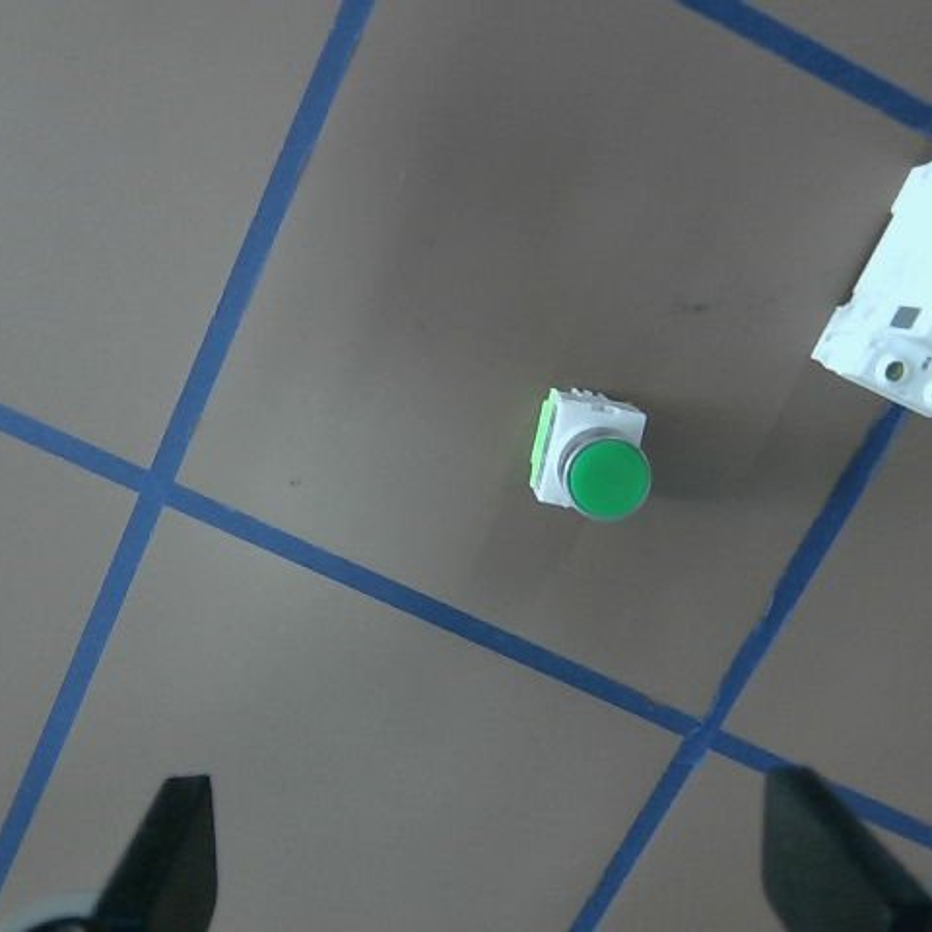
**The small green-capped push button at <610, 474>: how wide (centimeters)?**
Probably around 2.6 centimeters.

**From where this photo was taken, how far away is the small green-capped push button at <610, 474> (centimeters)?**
28.4 centimeters.

